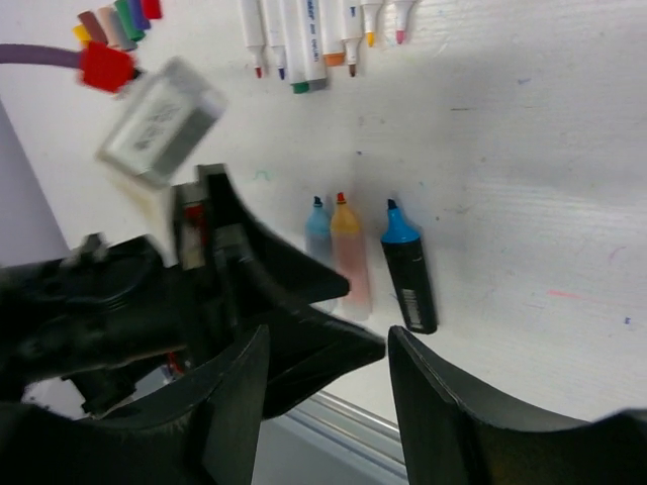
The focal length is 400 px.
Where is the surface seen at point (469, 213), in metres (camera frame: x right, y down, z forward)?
(0.081, -0.021, 0.234)

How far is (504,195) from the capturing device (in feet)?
0.715

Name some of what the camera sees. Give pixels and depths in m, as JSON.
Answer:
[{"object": "white pens", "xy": [303, 40], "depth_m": 0.239}]

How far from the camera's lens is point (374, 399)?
367mm

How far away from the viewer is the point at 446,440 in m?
0.075

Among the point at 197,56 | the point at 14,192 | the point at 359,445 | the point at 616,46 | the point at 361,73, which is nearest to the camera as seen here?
the point at 616,46

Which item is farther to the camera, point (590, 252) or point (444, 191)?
point (444, 191)

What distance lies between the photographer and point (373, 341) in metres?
0.217

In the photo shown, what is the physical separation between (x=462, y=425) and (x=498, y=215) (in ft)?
0.588

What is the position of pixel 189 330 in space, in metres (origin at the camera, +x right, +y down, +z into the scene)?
(-0.063, 0.036, 0.175)

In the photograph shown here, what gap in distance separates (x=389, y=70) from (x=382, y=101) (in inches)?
0.71

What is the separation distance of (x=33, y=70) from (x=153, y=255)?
0.469 m

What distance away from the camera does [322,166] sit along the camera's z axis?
0.933 feet

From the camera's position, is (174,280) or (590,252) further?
(590,252)

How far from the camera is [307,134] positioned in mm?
280

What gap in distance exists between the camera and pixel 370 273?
0.985ft

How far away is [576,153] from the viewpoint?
189 millimetres

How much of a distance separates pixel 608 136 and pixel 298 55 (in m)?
0.175
